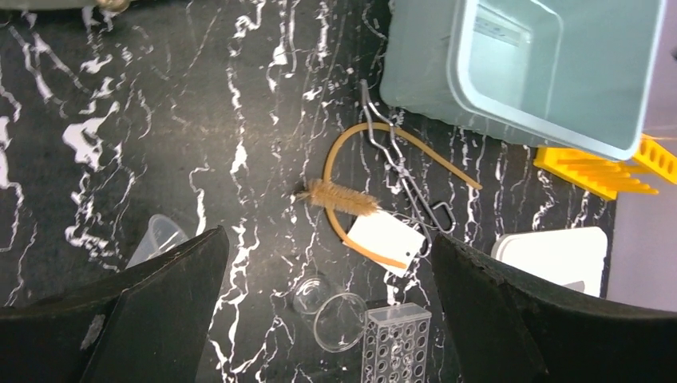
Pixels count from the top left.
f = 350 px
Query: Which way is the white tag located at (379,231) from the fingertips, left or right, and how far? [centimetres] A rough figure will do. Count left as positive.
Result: -6
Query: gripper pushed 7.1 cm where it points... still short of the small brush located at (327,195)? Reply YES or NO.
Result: YES.
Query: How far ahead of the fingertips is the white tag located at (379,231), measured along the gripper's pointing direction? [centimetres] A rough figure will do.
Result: 15
